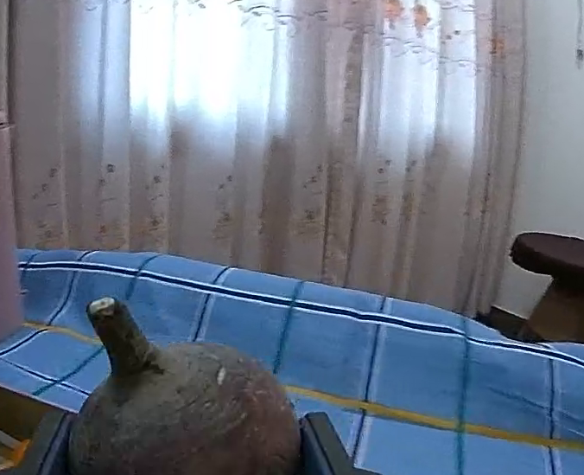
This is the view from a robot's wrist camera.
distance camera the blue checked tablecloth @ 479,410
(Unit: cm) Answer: It's 38.2 centimetres away.
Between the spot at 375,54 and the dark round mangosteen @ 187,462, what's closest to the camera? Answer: It's the dark round mangosteen @ 187,462.
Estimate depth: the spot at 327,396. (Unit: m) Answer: Roughly 0.403 metres.
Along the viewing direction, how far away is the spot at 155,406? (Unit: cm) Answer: It's about 9.2 centimetres away.
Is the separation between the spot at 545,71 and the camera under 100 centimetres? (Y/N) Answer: N
